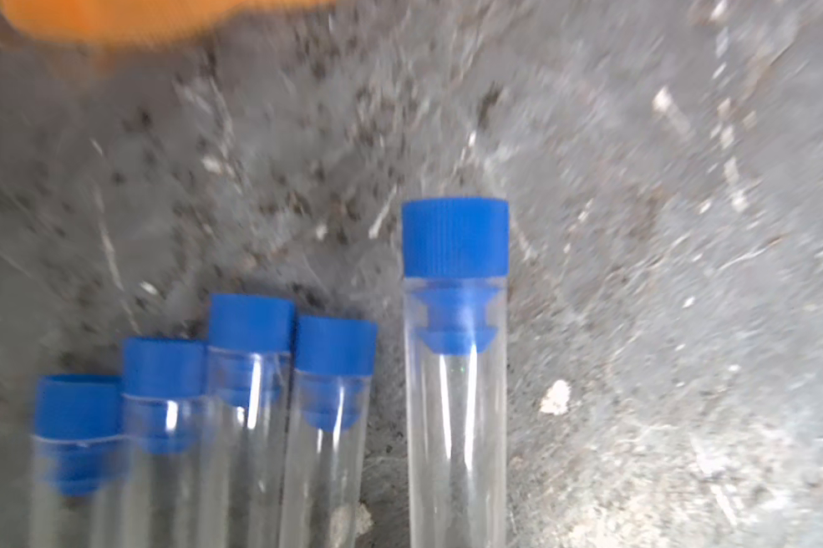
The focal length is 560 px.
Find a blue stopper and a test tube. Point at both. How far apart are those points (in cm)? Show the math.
Blue stopper: pixel (254, 322), depth ≈ 10.8 cm
Test tube: pixel (332, 340), depth ≈ 10.8 cm
Gap in the image plane ≈ 1.5 cm
Depth gap = 10.8 − 10.8 = 0.0 cm
Distance = √(gap in the image plane² + depth gap²) = √(1.5² + 0.0²) = 1.5 cm
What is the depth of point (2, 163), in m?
0.114
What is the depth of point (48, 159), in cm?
11.5
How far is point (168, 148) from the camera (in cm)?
11.7
